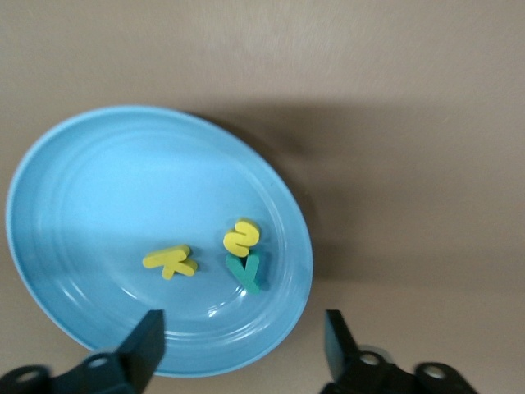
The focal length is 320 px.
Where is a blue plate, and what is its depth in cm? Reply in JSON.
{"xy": [120, 184], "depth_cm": 20.2}
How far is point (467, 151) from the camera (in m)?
0.190
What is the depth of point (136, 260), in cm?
22.2
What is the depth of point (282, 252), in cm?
20.6
